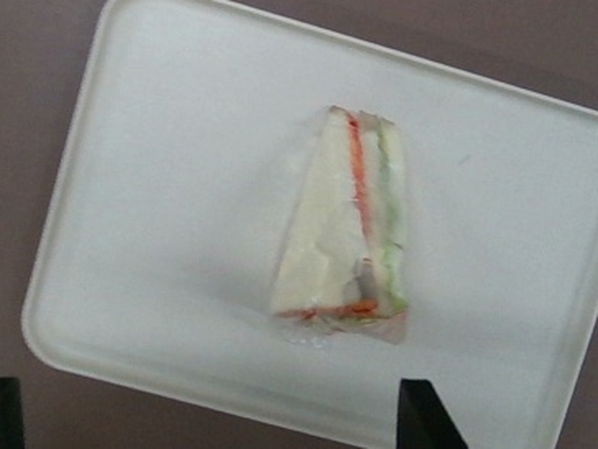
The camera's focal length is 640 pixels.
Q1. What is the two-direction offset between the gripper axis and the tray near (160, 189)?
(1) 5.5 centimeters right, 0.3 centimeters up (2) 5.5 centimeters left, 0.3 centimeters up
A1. (2) 5.5 centimeters left, 0.3 centimeters up

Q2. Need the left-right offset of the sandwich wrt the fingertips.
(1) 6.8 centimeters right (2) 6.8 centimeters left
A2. (1) 6.8 centimeters right

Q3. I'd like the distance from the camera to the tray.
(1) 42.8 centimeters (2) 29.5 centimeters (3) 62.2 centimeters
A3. (1) 42.8 centimeters

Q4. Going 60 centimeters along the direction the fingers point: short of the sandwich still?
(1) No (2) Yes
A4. (1) No

